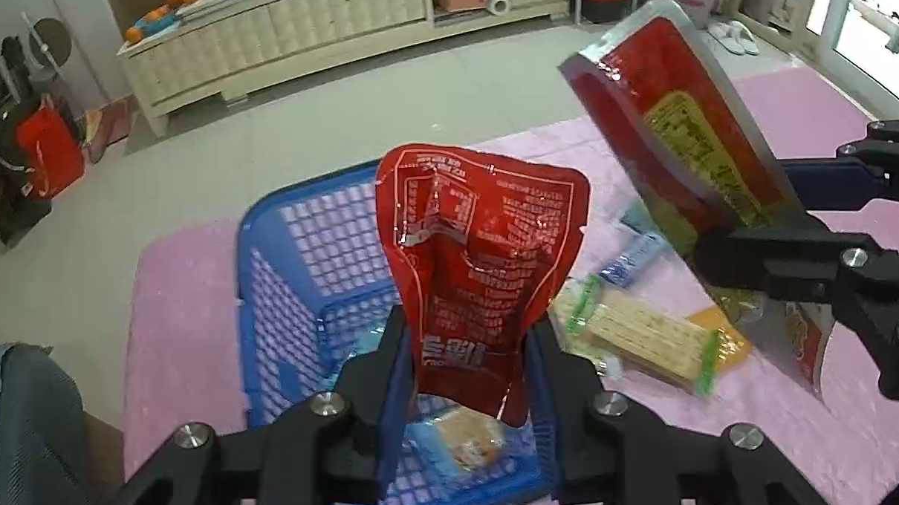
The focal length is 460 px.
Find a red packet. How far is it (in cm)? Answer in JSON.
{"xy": [481, 238], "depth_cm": 10.9}
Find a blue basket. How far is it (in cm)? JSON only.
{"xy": [311, 268], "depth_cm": 37.1}
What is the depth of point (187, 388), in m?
0.34
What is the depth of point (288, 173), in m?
1.19
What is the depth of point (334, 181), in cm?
33.6
